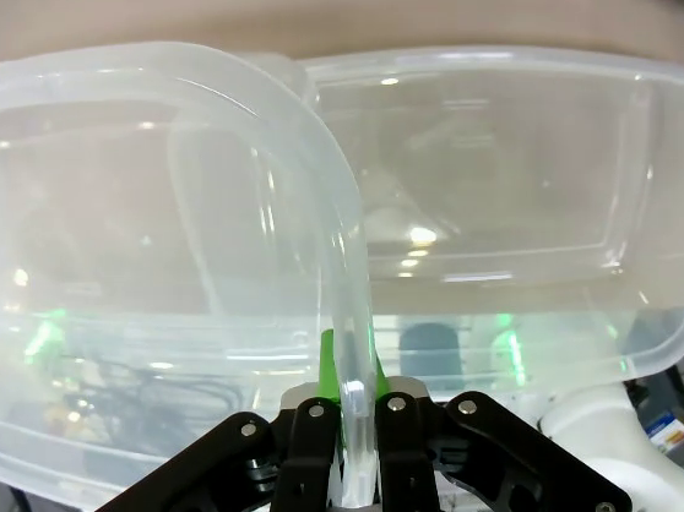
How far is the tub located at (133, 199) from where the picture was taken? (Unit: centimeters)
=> About 29.7 cm.
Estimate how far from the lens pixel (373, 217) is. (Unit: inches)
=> It's 12.7 in away.
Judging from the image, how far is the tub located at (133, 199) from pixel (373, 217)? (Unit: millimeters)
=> About 177 mm, straight-line.
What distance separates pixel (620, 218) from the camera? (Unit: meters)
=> 0.306 m or so.
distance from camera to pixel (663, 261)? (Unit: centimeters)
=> About 32.2 cm.
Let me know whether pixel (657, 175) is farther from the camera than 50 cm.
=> no
